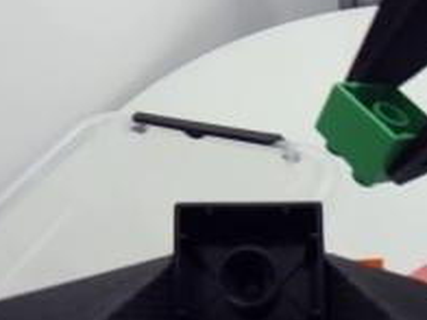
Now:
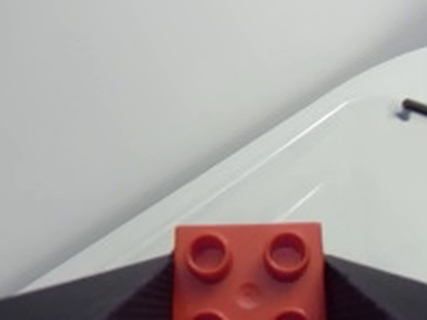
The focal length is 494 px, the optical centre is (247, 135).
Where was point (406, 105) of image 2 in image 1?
[137, 118]
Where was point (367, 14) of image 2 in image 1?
[145, 32]
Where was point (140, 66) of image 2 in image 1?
out of view
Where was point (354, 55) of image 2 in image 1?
[137, 74]
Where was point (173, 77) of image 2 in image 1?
out of view
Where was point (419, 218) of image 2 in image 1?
hidden
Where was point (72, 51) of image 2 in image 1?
out of view
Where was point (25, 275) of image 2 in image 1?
out of view
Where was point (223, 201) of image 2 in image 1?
out of view
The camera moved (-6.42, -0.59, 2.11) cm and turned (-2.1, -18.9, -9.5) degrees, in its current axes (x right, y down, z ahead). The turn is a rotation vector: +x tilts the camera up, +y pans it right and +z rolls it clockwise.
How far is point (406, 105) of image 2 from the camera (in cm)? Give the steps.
Same point in image 1: (137, 118)
Lens distortion: too large to triangulate
Depth by eye ≈ 30.1 cm
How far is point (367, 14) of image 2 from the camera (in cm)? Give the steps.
Same point in image 1: (145, 32)
Lens distortion: too large to triangulate
Depth by eye ≈ 72.9 cm
